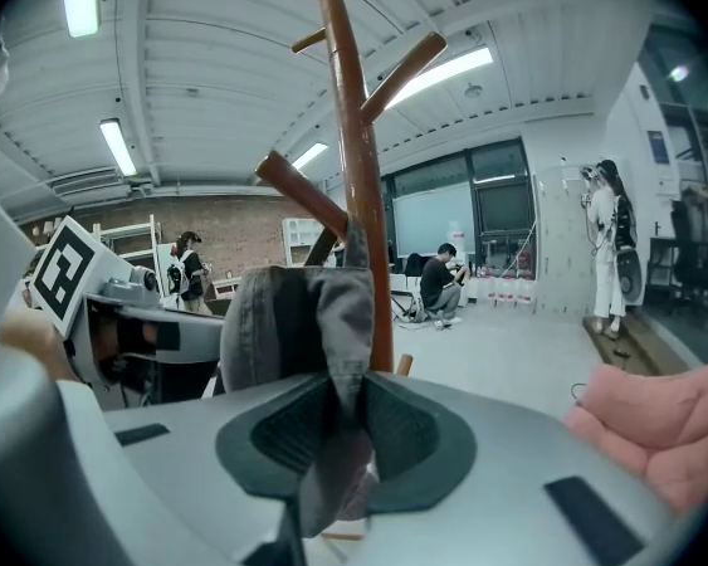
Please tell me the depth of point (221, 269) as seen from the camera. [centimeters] 328.9 centimeters
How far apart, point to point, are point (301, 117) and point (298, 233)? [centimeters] 260.7 centimeters
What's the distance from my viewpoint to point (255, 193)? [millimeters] 3376 millimeters
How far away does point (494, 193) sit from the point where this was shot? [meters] 2.378 meters
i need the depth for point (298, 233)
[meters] 4.231 meters
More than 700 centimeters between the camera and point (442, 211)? nope
